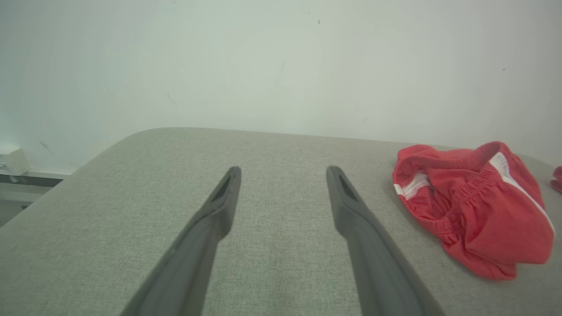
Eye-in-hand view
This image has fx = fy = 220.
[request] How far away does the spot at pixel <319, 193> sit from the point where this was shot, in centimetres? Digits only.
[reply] 29.6
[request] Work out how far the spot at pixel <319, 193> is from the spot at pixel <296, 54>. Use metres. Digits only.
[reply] 0.443
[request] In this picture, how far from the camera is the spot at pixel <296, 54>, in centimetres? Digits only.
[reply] 57.5
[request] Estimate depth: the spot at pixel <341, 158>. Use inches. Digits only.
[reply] 15.2
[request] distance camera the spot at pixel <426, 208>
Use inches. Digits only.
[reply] 10.7
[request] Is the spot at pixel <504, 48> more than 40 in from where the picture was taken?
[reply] No.
